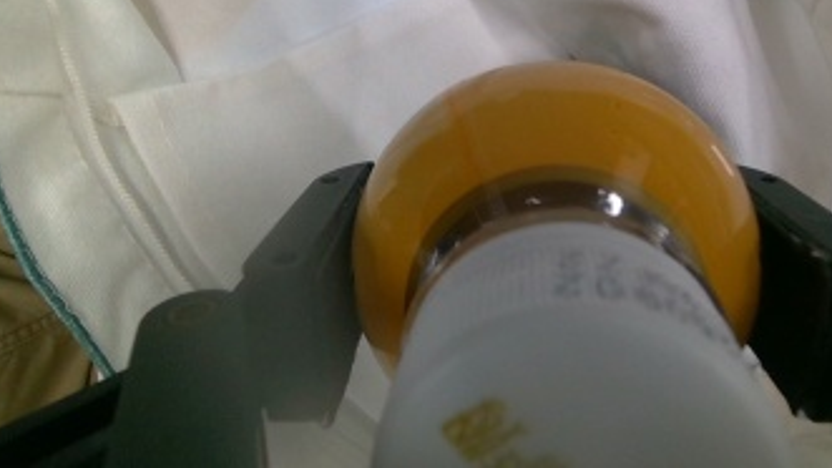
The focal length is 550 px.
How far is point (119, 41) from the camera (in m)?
0.170
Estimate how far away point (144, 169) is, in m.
0.161
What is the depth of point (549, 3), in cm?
14.7
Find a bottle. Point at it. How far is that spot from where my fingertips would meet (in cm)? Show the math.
Where the fingertips would meet: pixel (535, 197), depth ≈ 11.2 cm
Bottle: pixel (556, 235), depth ≈ 6.4 cm
Forward = object depth - fingertip depth = 6.4 - 11.2 = -4.8 cm
Right of the fingertips ≈ -0.1 cm
Down from the fingertips ≈ 0.2 cm
Straight-line distance = √(forward² + right² + down²) = √((-4.8)² + (-0.1)² + 0.2²) = 4.8 cm
